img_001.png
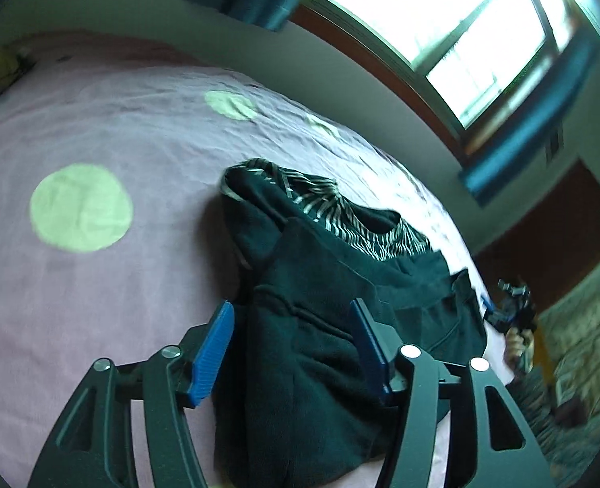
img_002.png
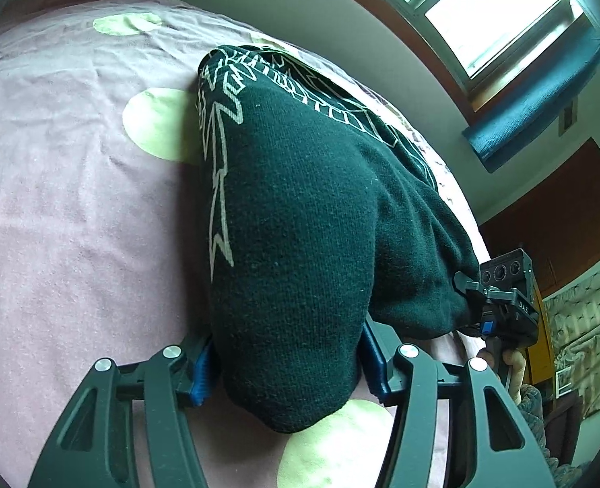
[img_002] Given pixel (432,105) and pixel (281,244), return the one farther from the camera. Pixel (432,105)
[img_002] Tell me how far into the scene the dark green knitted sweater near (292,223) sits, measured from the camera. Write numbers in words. Three inches
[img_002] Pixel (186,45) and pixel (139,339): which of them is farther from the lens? Pixel (186,45)
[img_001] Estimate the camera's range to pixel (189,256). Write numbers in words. Eight inches
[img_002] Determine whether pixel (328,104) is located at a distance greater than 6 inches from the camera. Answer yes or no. Yes
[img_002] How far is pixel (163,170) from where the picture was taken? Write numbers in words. Five inches
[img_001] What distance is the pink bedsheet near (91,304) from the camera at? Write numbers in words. Five inches
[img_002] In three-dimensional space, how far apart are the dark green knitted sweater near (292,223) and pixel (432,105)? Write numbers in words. Forty-two inches
